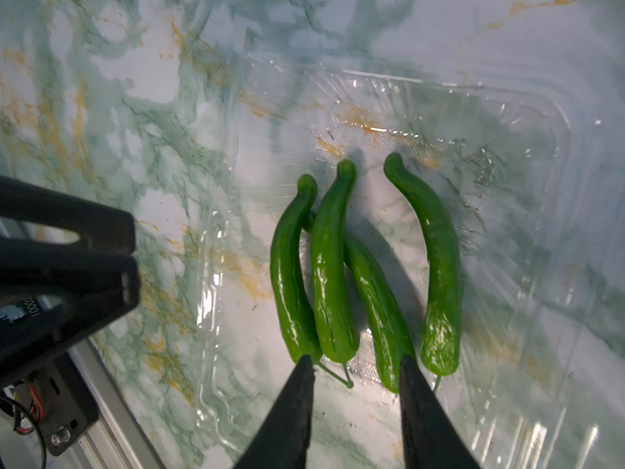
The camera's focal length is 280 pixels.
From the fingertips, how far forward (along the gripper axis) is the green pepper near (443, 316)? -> About 3.8 cm
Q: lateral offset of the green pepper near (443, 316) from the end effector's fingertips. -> 4.6 cm to the right
